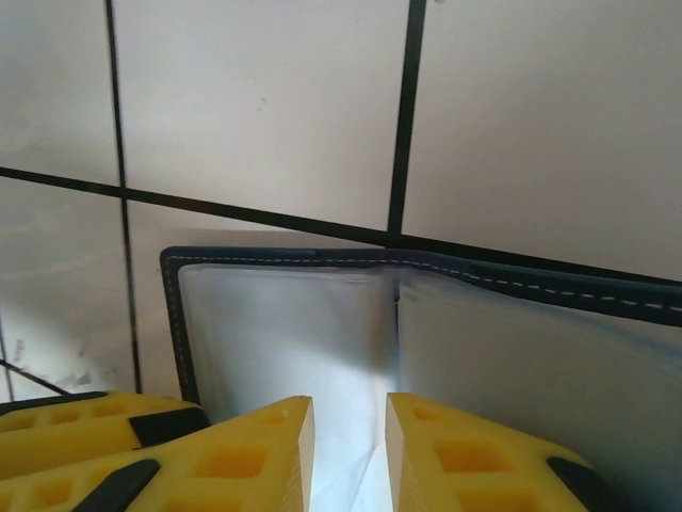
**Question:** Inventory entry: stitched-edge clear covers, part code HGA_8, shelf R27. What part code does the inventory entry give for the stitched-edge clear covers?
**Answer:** The part code given is HGA_8.

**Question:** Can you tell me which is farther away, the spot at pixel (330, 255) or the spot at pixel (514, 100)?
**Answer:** The spot at pixel (330, 255)

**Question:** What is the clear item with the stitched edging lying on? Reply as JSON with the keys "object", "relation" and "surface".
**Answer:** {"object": "clear item with stitched edging", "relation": "on", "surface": "tiled surface"}

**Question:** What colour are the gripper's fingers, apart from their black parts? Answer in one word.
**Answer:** Yellow

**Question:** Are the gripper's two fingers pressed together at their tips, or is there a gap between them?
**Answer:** There is a gap between the tips of the two fingers.

